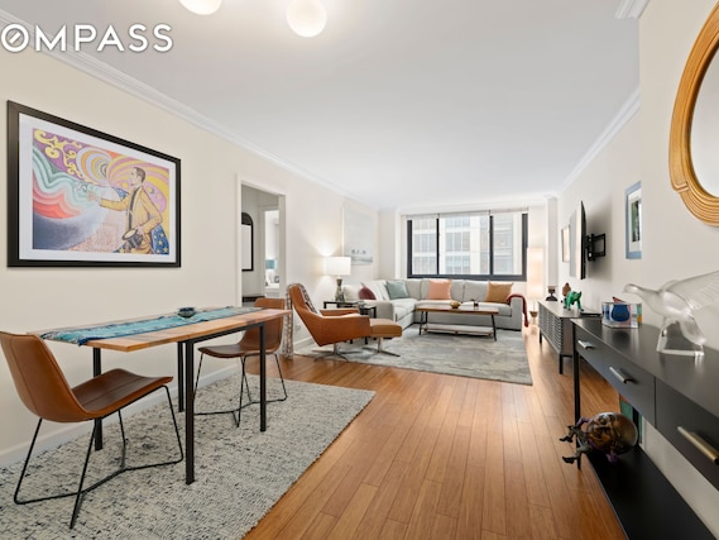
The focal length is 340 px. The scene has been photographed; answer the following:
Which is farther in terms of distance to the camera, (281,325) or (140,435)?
(281,325)

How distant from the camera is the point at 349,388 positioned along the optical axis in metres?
3.08

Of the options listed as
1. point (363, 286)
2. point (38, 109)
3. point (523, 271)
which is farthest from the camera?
point (523, 271)

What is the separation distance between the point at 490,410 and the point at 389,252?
17.8 ft

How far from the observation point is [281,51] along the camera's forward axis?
214 cm

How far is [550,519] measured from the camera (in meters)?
1.52

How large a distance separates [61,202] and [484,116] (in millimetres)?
3302

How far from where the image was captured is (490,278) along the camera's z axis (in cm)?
745

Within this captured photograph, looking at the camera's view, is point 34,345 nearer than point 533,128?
Yes

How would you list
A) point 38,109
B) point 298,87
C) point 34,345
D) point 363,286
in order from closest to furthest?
1. point 34,345
2. point 38,109
3. point 298,87
4. point 363,286

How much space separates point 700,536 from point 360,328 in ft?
9.99

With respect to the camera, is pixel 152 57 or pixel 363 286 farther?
pixel 363 286

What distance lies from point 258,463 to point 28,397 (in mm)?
1114

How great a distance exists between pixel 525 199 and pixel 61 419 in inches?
284

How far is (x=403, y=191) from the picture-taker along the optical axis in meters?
6.12

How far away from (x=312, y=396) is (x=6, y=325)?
202 centimetres

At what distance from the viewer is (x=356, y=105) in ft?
9.40

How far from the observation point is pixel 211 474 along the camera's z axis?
70.4 inches

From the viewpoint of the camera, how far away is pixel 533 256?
661 cm

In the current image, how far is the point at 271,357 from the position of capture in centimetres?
418

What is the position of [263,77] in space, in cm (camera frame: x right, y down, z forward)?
(-69, -138, 244)

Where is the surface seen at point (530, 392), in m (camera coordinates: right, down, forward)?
(1.48, 1.07, 3.03)

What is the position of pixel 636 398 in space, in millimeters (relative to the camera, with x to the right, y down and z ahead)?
(934, 436, 1188)
